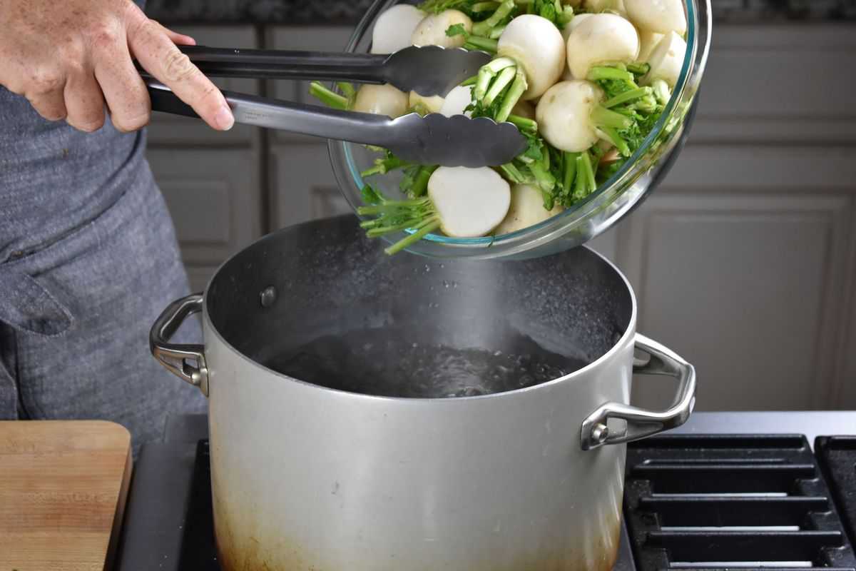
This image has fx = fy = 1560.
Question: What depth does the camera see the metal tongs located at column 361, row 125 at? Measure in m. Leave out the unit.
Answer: 0.907

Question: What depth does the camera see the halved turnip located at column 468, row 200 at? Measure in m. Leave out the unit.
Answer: 0.996

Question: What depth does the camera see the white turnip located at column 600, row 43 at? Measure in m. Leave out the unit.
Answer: 0.964

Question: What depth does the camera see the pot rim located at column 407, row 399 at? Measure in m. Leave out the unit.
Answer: 0.803

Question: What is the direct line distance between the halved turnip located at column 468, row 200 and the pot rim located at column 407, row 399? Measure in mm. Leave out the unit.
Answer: 227

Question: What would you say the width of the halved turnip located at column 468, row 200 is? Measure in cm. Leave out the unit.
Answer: 5.2

